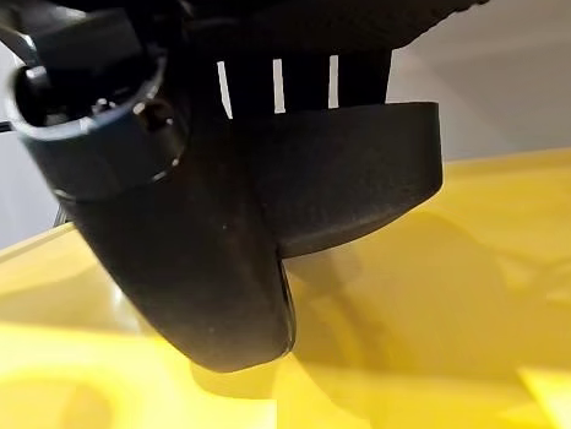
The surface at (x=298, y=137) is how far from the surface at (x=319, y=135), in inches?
0.2
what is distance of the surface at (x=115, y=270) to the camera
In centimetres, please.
6.2
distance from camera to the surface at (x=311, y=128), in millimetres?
78
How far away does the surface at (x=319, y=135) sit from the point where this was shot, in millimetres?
79
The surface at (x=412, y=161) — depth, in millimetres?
88
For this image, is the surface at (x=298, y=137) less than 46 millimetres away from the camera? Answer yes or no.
no
